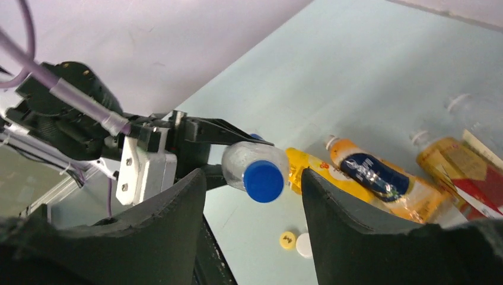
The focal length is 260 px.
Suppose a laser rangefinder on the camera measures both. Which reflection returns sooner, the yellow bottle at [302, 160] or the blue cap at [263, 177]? the blue cap
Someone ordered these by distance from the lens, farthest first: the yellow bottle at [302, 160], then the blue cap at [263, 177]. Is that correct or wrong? correct
